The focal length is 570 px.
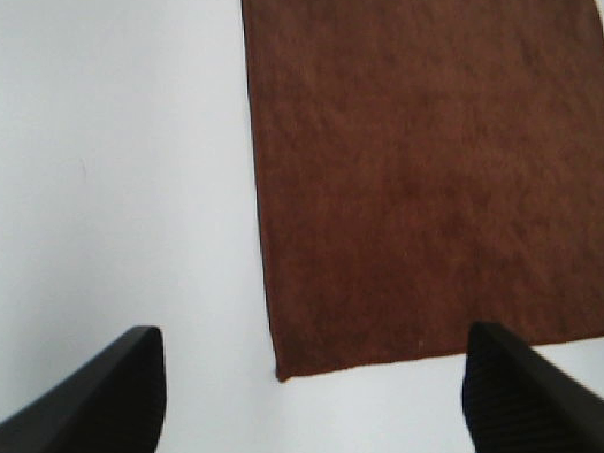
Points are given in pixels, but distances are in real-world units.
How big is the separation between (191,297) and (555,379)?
224mm

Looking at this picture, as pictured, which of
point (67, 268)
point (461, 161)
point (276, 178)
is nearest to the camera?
point (67, 268)

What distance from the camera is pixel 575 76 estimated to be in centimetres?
45.9

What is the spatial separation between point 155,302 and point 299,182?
107 millimetres

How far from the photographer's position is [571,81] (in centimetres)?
45.5

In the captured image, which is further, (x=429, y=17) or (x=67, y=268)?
(x=429, y=17)

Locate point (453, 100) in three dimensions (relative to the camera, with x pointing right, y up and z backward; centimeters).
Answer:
(10.7, 8.9, -39.9)

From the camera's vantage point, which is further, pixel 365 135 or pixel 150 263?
pixel 365 135

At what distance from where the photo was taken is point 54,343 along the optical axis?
0.867 ft

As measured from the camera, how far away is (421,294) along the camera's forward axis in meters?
0.350

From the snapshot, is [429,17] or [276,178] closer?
[276,178]

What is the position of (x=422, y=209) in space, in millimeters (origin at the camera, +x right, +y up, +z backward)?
(78, 11, -366)

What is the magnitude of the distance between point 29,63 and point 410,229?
0.763 ft

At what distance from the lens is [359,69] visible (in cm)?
37.1

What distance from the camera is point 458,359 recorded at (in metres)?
0.352

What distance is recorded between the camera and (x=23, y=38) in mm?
292

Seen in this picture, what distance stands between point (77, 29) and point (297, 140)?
0.132m

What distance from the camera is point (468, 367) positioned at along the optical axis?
0.119m

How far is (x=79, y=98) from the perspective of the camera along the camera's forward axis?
29.5cm

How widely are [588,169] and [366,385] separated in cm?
25.9

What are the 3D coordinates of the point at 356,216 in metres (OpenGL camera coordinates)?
(0.033, 0.006, -0.344)

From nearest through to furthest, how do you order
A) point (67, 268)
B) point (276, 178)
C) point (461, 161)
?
point (67, 268), point (276, 178), point (461, 161)

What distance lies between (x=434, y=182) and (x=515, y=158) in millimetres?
80
